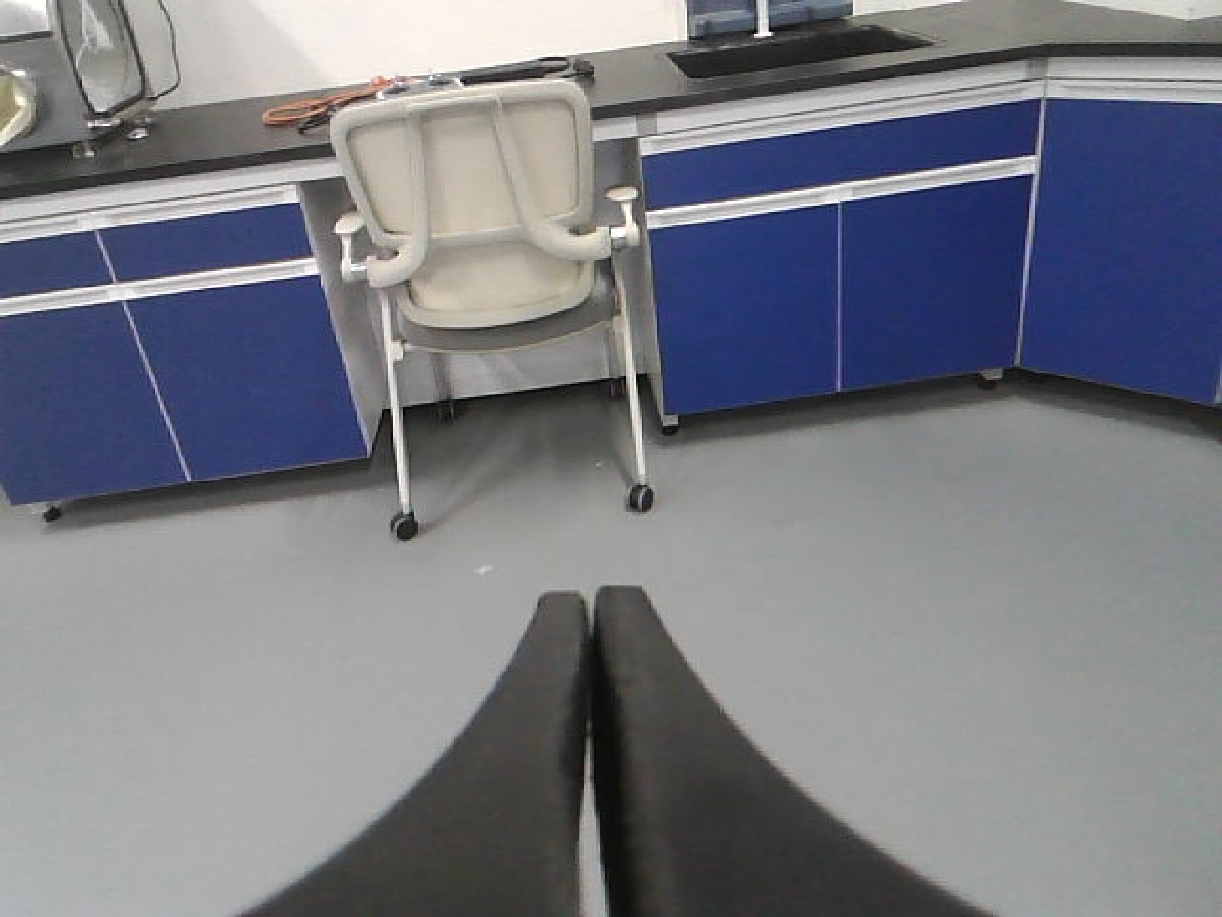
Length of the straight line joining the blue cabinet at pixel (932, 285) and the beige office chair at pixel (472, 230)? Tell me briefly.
roughly 98.4cm

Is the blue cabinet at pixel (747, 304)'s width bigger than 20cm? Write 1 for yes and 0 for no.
1

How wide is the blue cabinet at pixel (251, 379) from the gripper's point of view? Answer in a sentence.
It measures about 37.7cm.

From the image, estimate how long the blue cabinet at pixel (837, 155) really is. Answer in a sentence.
I'd guess 76.0cm.

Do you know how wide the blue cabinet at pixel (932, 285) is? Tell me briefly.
Somewhere near 38.5cm.

